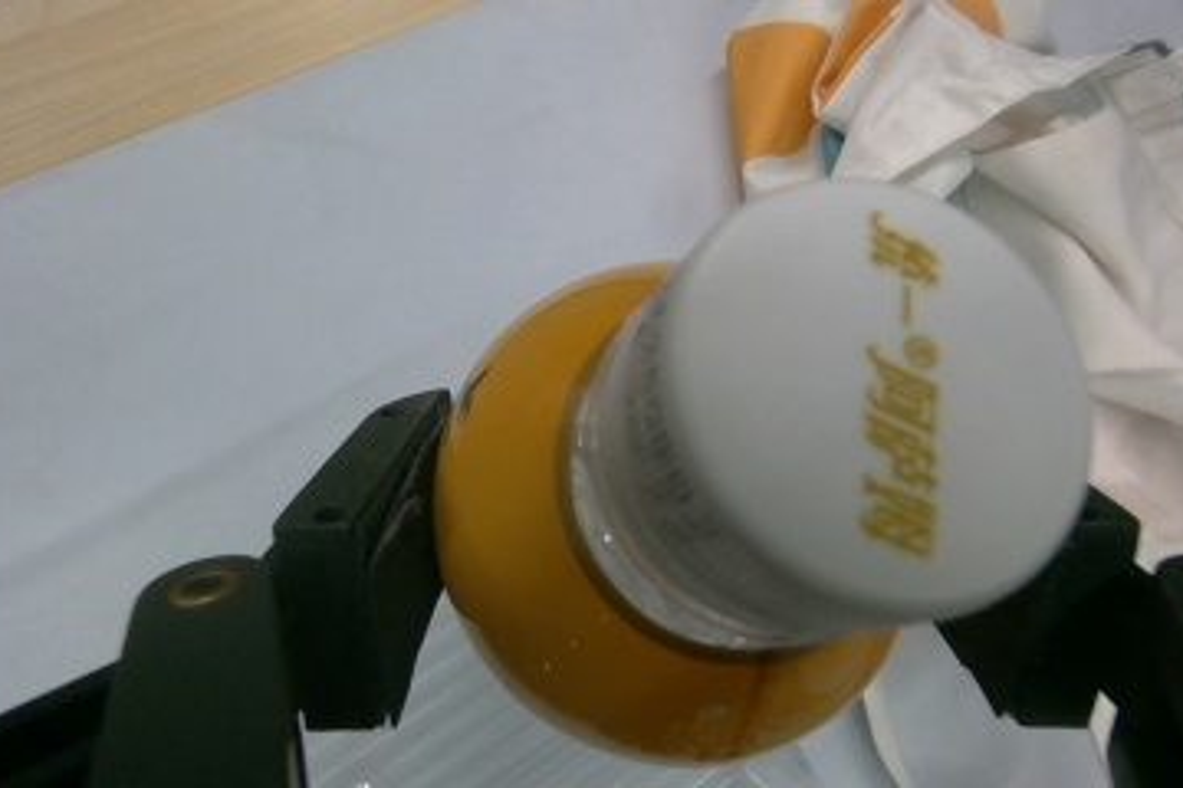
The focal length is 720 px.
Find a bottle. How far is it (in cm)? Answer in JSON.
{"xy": [764, 458], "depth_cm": 4.6}
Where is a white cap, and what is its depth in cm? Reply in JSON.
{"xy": [839, 392], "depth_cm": 4.7}
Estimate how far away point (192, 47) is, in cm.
31.3
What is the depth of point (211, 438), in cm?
27.8
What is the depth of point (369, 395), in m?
0.292
